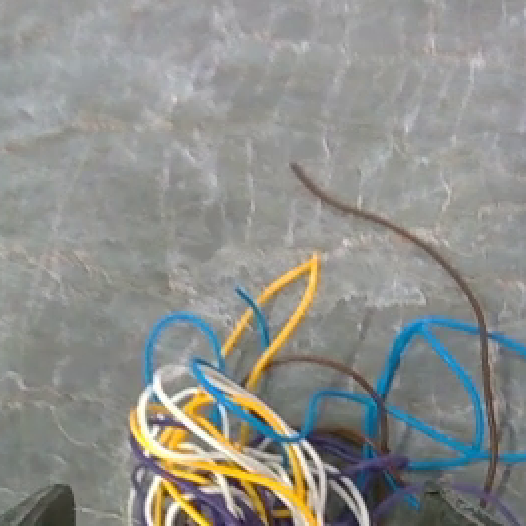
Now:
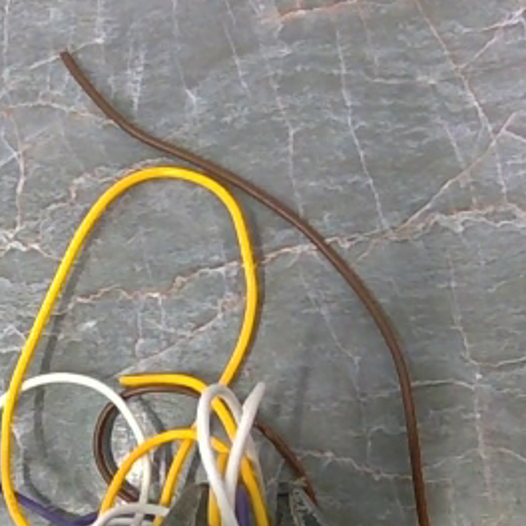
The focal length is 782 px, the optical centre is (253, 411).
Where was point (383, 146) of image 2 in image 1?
out of view
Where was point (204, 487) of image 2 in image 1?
moved
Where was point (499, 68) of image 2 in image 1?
out of view
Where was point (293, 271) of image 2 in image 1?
out of view
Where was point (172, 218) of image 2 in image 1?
out of view
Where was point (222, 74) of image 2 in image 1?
out of view
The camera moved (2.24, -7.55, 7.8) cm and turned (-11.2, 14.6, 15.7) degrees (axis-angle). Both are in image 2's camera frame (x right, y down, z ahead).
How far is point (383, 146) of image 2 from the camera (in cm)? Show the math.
Match in image 1: out of view, so can't triangulate
Depth by eye ~ 15.6 cm
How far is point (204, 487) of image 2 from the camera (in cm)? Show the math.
Match in image 1: it moved, so can't triangulate
Depth by eye ~ 14.5 cm
